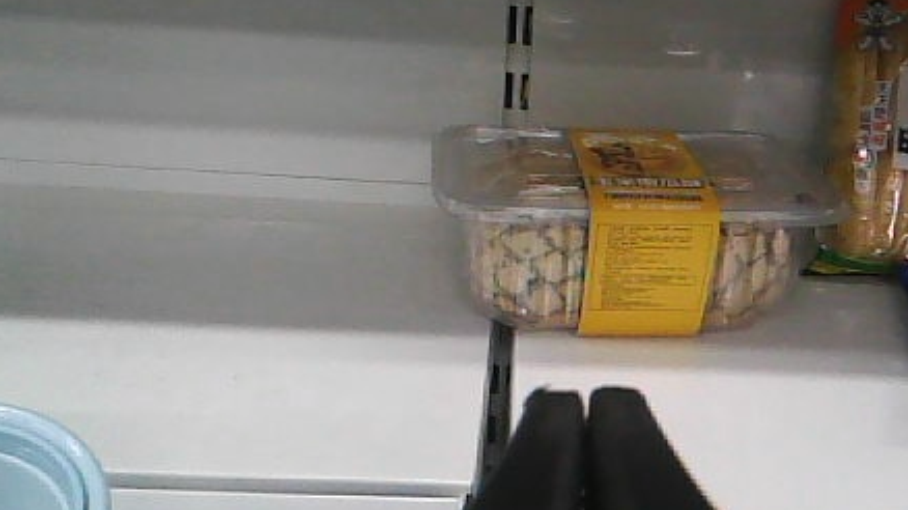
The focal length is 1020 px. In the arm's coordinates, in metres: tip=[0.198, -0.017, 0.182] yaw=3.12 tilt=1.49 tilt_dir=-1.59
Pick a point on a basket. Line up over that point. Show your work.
Basket: at (15, 500)
Where the gripper would land: below the picture
Gap right in the picture ≈ -0.189 m
Gap up in the picture ≈ 0.197 m
Picture right, in the arm's axes = (cos(yaw), sin(yaw)) = (cos(3.12), sin(3.12)) = (-1.000, 0.022)
Picture up, in the arm's axes = (-sin(yaw), cos(yaw)) = (-0.022, -1.000)
Move = gap right × picture right + gap up × picture up = -0.189 × (-1.000, 0.022) + 0.197 × (-0.022, -1.000) = (0.185, -0.201) m
Goal = tip + move = (0.198, -0.017) + (0.185, -0.201) = (0.383, -0.218) m
Length of the move = √(0.185² + (-0.201)²) = 0.273 m
Lined up to begin with (within 0.02 m)? 0.273 ≥ 0.02, so no
